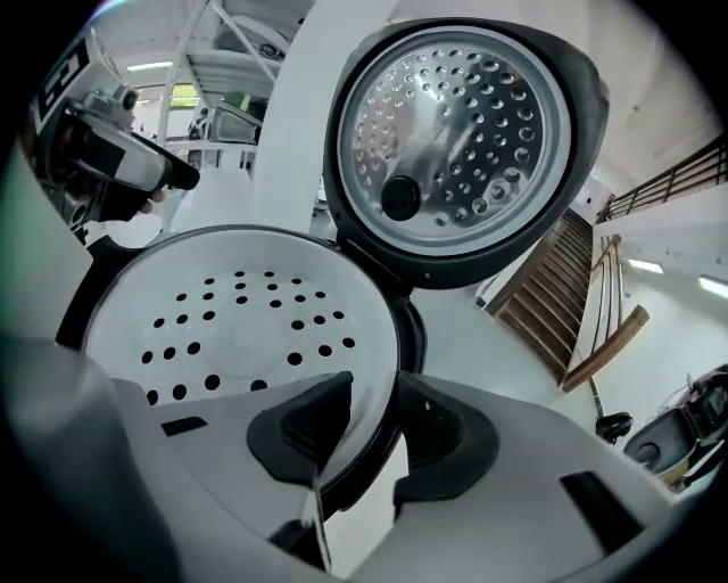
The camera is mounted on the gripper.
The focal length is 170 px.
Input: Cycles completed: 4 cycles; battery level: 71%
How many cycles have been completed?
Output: 4 cycles have been completed.
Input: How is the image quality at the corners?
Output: Dark, with black fisheye vignetting.
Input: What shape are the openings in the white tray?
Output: The openings are small and round.
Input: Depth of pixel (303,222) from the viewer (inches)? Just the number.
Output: 29.8
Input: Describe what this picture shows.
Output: A fisheye view shows a gripper with black fingertips in front of an open cooker holding a white perforated tray, with a staircase and shelving in the room behind.
